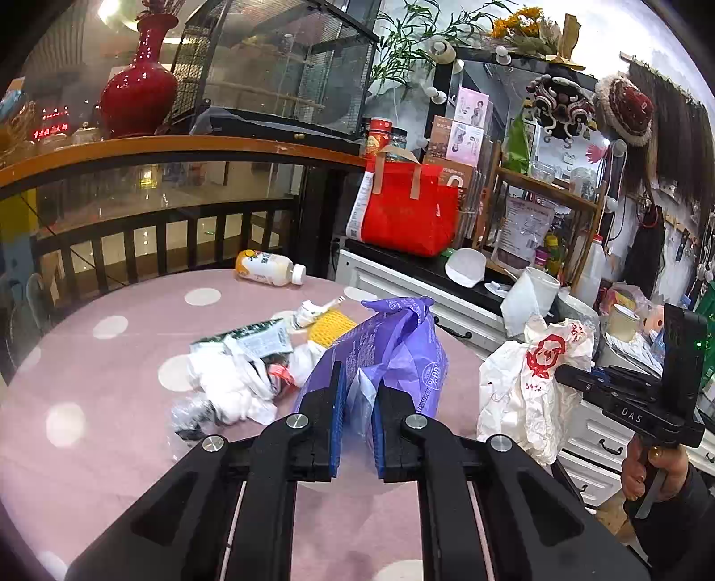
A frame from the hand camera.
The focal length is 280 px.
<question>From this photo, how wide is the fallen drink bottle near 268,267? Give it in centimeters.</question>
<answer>Probably around 6.5 centimeters.</answer>
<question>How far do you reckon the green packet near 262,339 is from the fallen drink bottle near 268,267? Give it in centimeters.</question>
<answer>Roughly 24.0 centimeters.</answer>
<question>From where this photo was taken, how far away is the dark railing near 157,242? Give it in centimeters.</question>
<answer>85.8 centimeters from the camera.</answer>
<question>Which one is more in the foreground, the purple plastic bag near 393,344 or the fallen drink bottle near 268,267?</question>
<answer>The purple plastic bag, by the look of it.</answer>
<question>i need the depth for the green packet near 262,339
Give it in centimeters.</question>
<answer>It's 31.3 centimeters away.</answer>
